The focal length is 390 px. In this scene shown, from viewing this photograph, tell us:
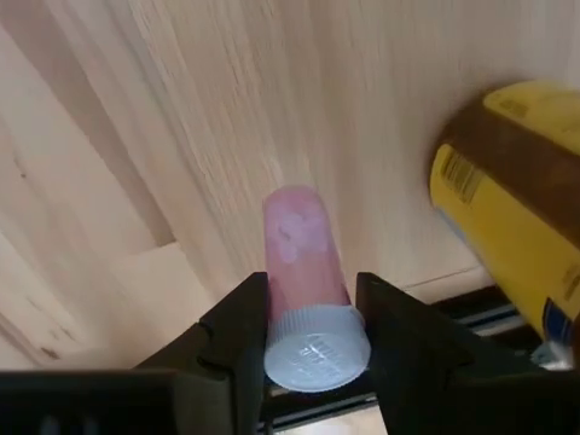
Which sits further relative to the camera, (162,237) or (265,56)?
(162,237)

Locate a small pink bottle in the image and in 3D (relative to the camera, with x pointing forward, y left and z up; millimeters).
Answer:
[295, 247], at (112, -1, -9)

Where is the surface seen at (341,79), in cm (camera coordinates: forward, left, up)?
(16.0, -2.1, 5.6)

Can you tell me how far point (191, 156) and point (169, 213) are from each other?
0.128 ft

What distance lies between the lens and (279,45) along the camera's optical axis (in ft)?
0.494

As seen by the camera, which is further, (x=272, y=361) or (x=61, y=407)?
(x=272, y=361)

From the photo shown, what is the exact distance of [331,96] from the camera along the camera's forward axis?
0.163m

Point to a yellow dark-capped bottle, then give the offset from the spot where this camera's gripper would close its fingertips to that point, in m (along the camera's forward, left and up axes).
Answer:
(544, 207), offset (0.007, -0.068, 0.023)

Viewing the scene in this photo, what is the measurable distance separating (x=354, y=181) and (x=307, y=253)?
0.273ft

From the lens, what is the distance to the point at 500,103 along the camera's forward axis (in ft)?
0.505

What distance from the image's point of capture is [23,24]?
0.566ft

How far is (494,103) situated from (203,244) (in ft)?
0.567

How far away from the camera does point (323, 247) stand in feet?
0.371

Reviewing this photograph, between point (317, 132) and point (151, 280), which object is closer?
point (317, 132)

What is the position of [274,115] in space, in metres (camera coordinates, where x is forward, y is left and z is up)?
(0.164, 0.006, 0.043)

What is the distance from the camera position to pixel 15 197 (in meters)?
0.213

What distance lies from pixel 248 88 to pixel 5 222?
170 mm

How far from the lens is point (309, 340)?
0.087 metres

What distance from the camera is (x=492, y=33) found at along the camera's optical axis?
158 mm
